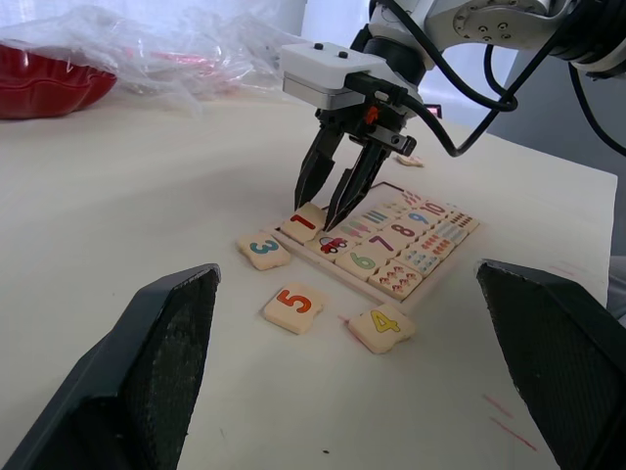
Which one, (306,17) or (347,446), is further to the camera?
(306,17)

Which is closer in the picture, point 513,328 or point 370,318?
point 513,328

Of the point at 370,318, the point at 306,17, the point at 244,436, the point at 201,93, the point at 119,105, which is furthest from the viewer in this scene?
the point at 306,17

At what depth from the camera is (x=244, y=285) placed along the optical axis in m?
0.240

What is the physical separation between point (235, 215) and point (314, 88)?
12.7cm

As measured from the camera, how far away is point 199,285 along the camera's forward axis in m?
0.088

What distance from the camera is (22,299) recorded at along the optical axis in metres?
0.195

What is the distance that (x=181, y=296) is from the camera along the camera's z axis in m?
0.077

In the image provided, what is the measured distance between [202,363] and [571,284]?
82mm

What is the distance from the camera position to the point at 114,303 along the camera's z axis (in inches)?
8.10

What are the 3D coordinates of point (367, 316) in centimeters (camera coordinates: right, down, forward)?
(3.3, 4.9, 23.1)

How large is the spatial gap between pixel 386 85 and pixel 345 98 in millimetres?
26

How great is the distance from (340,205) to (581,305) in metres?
0.229

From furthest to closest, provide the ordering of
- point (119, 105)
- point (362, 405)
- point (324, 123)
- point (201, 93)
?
point (201, 93), point (119, 105), point (324, 123), point (362, 405)

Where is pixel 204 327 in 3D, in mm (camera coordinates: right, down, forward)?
(-26, 22, 92)

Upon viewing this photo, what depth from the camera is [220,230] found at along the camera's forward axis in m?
0.286

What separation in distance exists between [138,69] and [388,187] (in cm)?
35.3

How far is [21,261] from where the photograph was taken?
0.217 m

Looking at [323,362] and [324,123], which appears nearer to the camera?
[323,362]

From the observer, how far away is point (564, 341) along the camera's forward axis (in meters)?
0.069

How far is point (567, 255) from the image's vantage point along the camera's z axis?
0.366 meters

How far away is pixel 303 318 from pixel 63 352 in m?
0.118

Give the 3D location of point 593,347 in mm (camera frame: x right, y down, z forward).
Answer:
(46, 18, 62)
